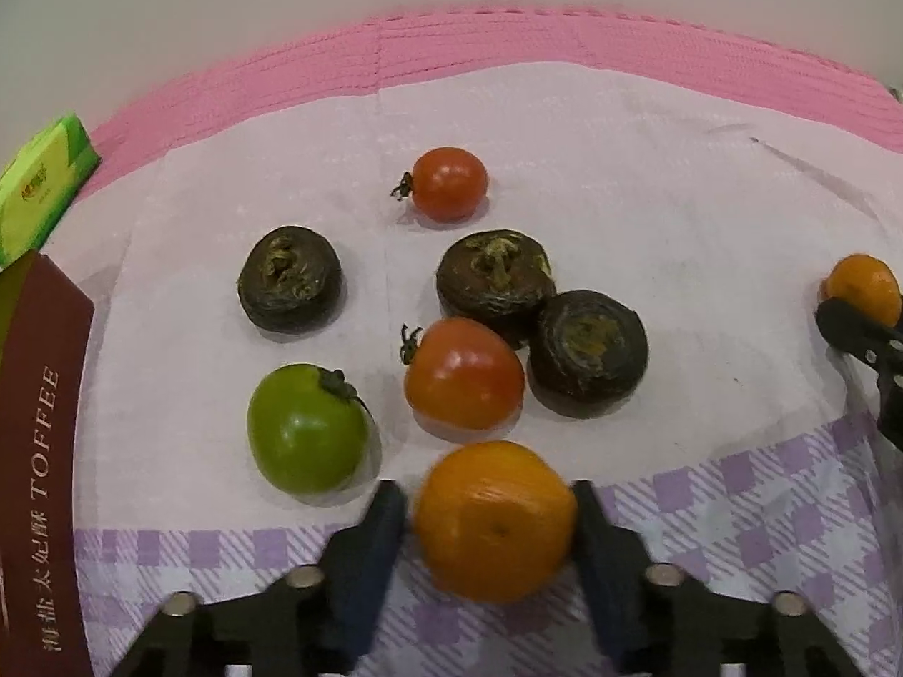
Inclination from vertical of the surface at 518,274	79°
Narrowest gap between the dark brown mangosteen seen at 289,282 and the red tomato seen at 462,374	1.4 in
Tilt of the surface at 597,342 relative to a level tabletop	11°
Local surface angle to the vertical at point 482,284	75°
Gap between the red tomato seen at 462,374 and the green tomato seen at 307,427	0.5 in
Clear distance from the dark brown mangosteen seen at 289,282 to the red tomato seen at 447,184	1.4 in
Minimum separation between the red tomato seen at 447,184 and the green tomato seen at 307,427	3.2 in
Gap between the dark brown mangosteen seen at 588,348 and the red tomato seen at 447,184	2.3 in
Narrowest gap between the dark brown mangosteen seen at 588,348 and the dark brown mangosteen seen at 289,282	2.7 in
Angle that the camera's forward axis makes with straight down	30°
